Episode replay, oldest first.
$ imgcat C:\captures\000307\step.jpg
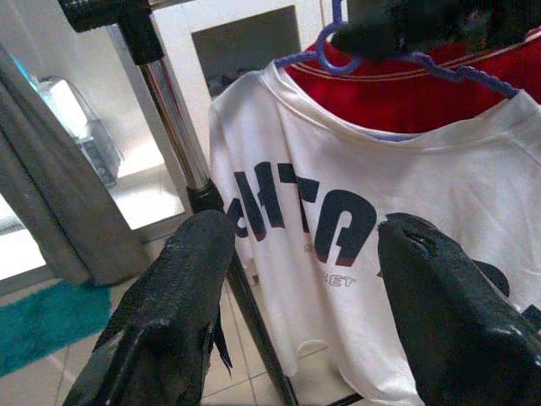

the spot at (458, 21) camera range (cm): 19.2
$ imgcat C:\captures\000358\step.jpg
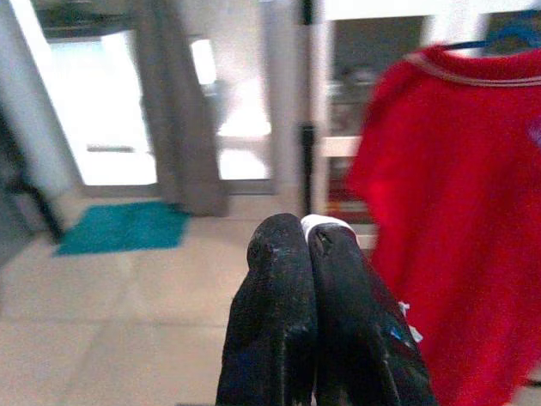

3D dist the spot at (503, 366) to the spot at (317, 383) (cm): 57.8
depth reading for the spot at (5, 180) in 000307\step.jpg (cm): 98.7
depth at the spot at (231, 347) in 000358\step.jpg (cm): 5.7
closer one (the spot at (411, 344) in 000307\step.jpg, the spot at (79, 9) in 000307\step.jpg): spot at (411, 344) in 000307\step.jpg
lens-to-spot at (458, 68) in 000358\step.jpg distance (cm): 42.8
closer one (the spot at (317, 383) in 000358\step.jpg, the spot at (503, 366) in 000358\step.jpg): spot at (317, 383) in 000358\step.jpg
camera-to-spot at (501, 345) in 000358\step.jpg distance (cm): 48.5
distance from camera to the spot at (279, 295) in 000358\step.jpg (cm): 6.2
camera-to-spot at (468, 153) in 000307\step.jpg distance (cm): 29.3
